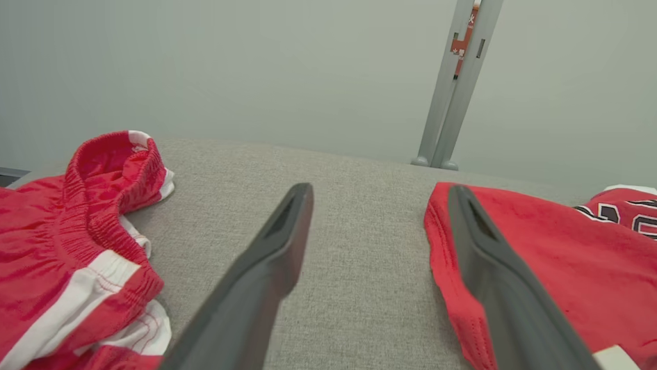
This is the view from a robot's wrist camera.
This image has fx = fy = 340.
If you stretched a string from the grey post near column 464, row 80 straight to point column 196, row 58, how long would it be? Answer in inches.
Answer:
A string stretched from the grey post near column 464, row 80 to point column 196, row 58 would measure 20.3 in.
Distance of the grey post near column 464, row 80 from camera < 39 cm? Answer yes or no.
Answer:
no
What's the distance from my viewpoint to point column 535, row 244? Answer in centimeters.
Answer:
The z-distance from the camera to point column 535, row 244 is 24.2 cm.
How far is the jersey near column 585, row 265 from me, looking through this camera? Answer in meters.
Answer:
Relative to the camera, the jersey near column 585, row 265 sits at a depth of 0.217 m.
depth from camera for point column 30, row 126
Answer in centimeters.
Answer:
The range from the camera to point column 30, row 126 is 76.9 cm.
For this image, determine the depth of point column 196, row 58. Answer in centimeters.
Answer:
The distance between the lens and point column 196, row 58 is 66.3 cm.
